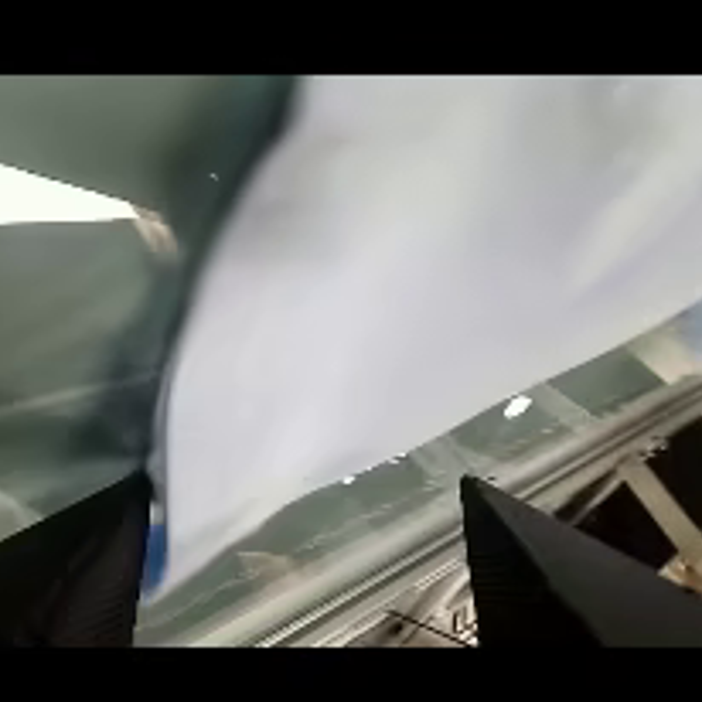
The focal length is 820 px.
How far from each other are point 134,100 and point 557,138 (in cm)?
10.9

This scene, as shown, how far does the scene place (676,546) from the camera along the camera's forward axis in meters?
0.628

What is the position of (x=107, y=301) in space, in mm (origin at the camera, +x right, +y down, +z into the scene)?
(-39, -8, 131)

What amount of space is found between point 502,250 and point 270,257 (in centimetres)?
8.0

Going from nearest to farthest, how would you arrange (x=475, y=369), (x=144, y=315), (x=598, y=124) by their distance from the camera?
(x=144, y=315) < (x=598, y=124) < (x=475, y=369)

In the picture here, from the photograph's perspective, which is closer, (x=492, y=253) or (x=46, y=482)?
(x=46, y=482)

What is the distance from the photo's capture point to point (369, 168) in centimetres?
14.9

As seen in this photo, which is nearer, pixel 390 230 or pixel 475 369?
pixel 390 230

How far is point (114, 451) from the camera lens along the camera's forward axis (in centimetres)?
16.3

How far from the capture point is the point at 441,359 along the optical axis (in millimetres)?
236

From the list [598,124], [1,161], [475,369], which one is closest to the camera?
[1,161]

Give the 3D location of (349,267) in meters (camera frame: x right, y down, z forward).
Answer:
(0.000, -0.017, 0.169)

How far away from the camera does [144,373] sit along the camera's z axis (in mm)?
150

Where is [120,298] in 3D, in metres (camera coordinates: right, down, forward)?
(-0.037, -0.009, 0.132)

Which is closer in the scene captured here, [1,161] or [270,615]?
[1,161]

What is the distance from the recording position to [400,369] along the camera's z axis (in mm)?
223

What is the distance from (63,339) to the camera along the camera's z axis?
0.130m

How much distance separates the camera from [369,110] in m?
0.138

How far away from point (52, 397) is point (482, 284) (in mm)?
118

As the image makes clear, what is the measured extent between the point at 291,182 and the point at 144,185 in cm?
2.8

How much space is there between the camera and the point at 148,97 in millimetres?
108
